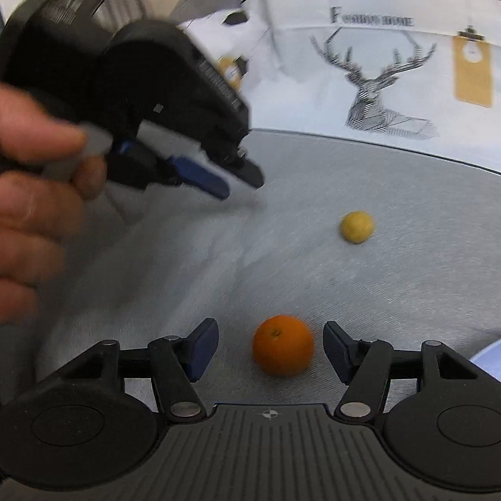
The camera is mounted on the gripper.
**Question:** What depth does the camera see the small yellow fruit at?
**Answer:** 22.2 centimetres.

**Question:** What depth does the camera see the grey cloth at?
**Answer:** 21.1 centimetres.

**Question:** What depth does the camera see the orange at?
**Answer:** 16.1 centimetres.

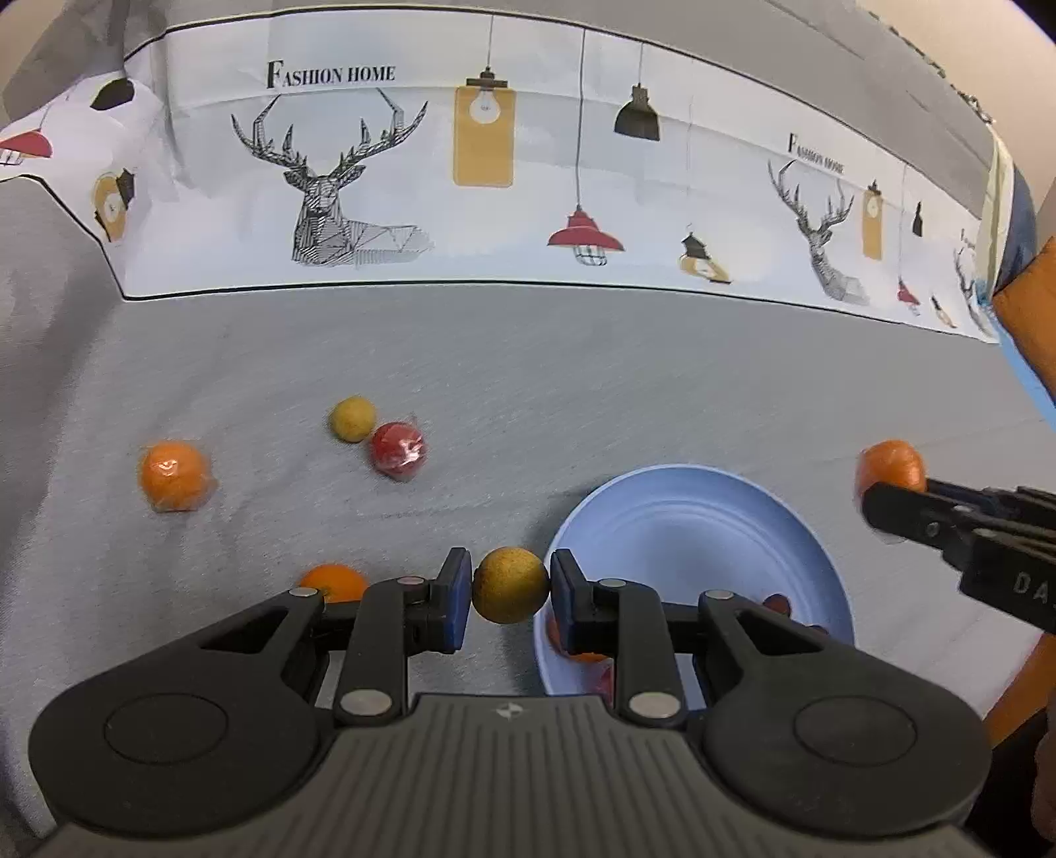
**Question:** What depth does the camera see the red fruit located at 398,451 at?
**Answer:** 26.1 centimetres.

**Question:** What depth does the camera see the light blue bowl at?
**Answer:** 28.0 centimetres.

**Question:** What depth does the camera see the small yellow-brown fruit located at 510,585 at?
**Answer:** 14.0 centimetres.

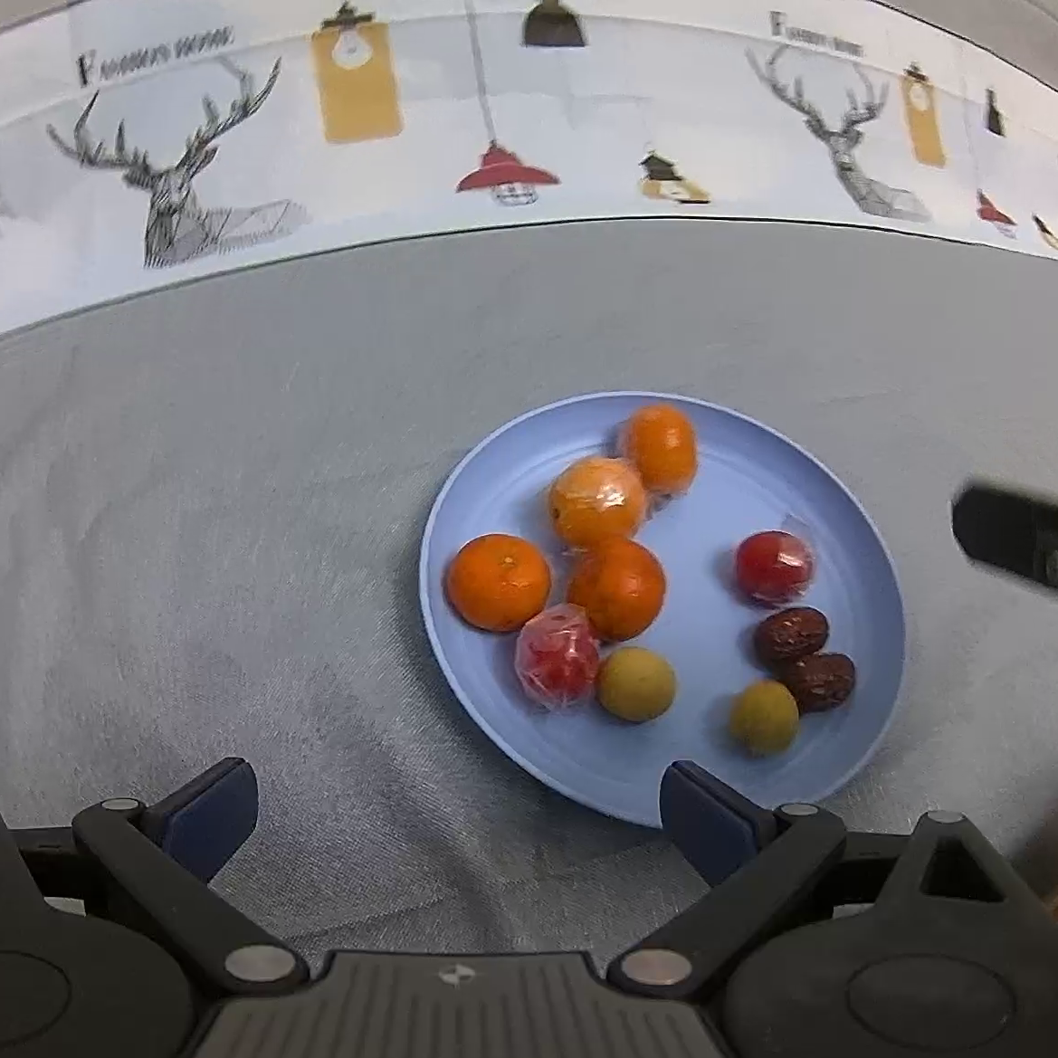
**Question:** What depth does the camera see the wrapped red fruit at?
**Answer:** 22.6 centimetres.

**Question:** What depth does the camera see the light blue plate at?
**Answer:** 28.0 centimetres.

